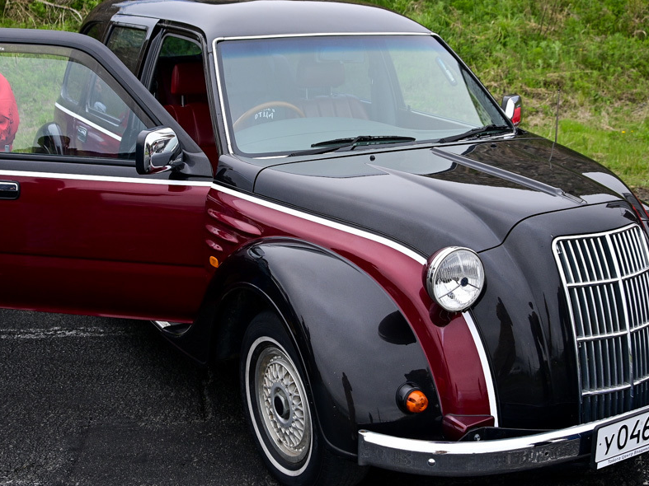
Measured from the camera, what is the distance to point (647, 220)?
3.45 meters

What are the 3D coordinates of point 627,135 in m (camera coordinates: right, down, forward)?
(3.60, -1.29, 9.35)

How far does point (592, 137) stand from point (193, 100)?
6303mm

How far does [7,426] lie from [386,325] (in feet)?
6.97

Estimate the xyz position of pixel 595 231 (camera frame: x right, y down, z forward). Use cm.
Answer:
(104, -4, 302)

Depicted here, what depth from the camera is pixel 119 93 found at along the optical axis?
3.78 meters

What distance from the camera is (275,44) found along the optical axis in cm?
401

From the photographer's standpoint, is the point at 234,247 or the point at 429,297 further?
the point at 234,247

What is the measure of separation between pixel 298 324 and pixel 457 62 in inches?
88.6

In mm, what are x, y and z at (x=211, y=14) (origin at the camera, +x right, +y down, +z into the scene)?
(-615, -1247, 4113)

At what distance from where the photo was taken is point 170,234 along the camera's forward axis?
148 inches

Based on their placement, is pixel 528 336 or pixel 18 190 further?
pixel 18 190

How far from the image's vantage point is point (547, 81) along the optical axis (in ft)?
35.2

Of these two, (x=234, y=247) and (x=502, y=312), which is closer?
(x=502, y=312)

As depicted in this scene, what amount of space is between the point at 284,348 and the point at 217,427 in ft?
3.01

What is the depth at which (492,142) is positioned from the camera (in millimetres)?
3958

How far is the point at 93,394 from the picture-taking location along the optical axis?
4115 mm

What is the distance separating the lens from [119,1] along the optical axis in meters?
5.23

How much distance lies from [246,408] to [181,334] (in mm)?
594

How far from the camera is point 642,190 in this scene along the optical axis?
25.5 ft

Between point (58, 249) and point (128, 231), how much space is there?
40 centimetres
